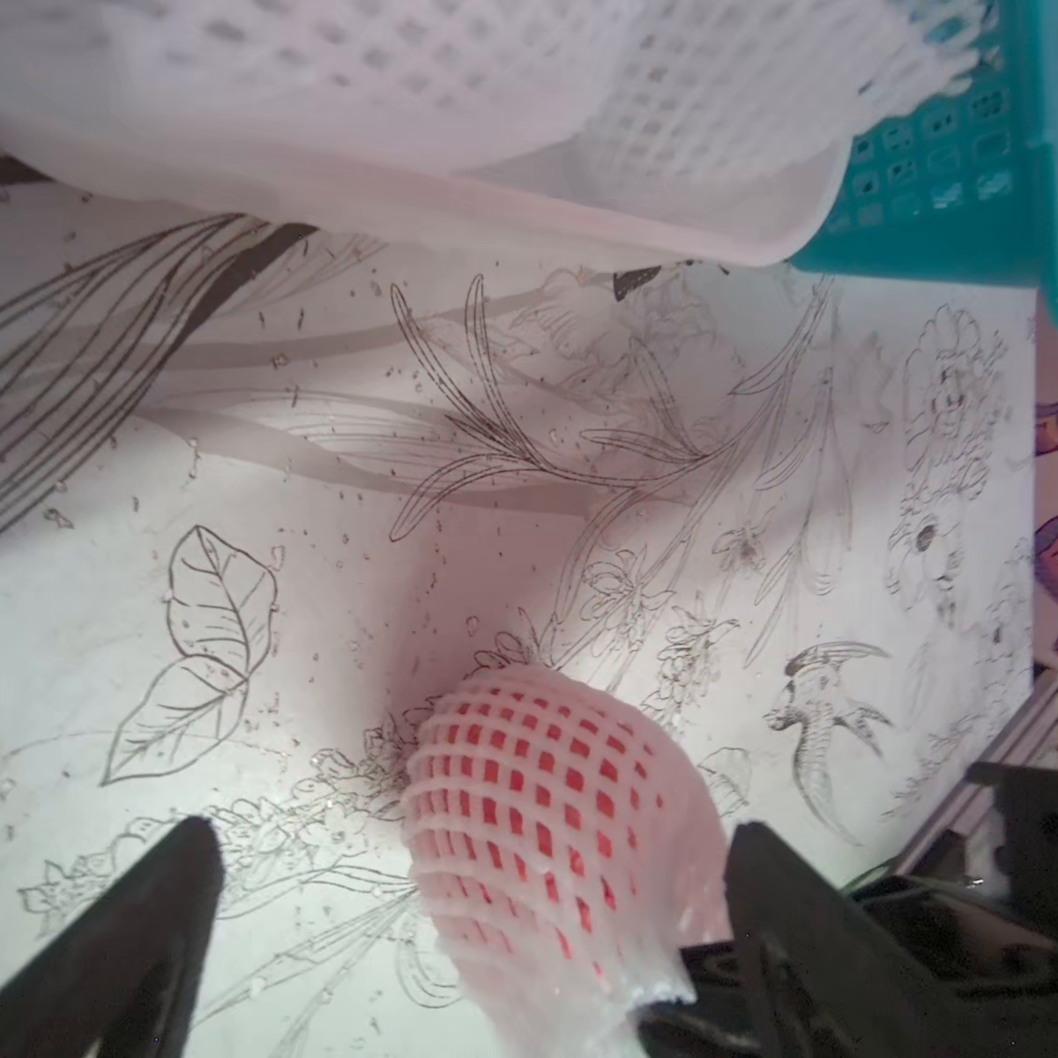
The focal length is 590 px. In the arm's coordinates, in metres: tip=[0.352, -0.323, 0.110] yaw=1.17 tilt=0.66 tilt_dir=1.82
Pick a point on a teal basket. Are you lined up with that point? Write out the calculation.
Teal basket: at (1048, 185)
Spot straight below the gripper: (306, 673)
Gap right in the picture ≈ 0.175 m
Gap up in the picture ≈ 0.128 m
Picture right, in the arm's axes = (cos(yaw), sin(yaw)) = (cos(1.17), sin(1.17)) = (0.390, 0.921)
Picture up, in the arm's axes = (-sin(yaw), cos(yaw)) = (-0.921, 0.390)
Move = gap right * picture right + gap up * picture up = 0.175 * (0.390, 0.921) + 0.128 * (-0.921, 0.390) = (-0.050, 0.211) m
Target = tip + move = (0.352, -0.323) + (-0.050, 0.211) = (0.302, -0.112) m
Length of the move = sqrt((-0.050)^2 + 0.211^2) = 0.217 m
Lined up (within 0.02 m)? 0.217 >= 0.02, so no
